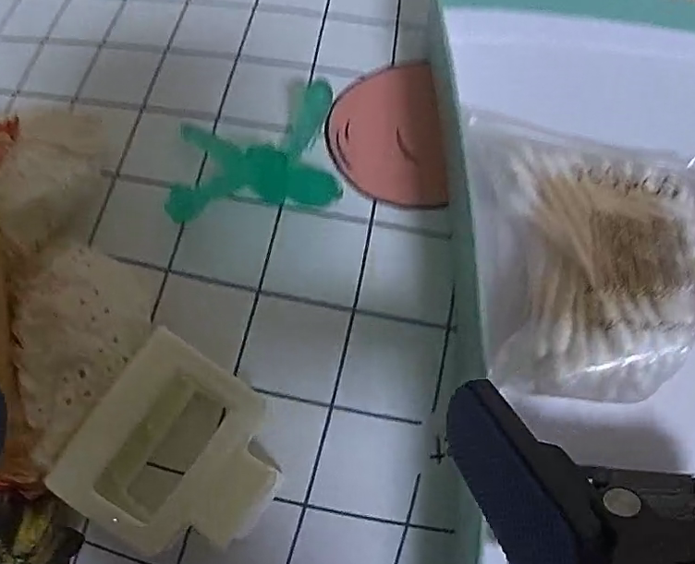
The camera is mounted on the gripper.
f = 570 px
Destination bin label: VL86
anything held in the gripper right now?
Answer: Nothing visibly held
Need depth of the spot at pixel (x=45, y=2) from the camera. Roughly is fine. Reply in plain English.
Answer: Approximately 206 mm.
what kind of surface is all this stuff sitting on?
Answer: White surface with dark grid lines
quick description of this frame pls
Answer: A wrist-camera view shows a clear bag of cotton swabs in a white, green-edged container, with a pale plastic piece and some crumpled material beside it and green and pink shapes nearby.
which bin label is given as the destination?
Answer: The destination bin label is VL86.
